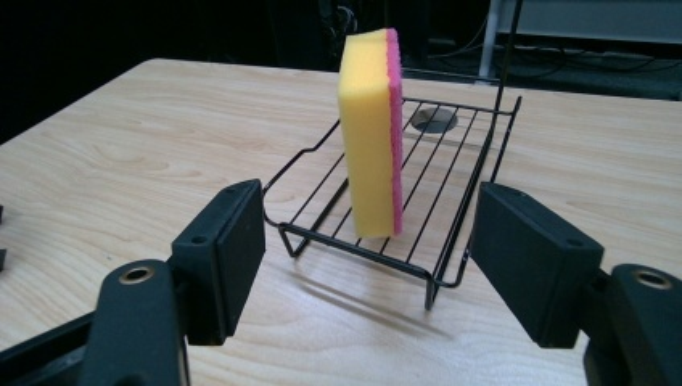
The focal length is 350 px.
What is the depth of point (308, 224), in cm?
29.7
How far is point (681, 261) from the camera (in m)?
0.227
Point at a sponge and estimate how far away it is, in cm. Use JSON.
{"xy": [370, 87], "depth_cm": 16.2}
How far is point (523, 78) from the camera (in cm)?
155.4
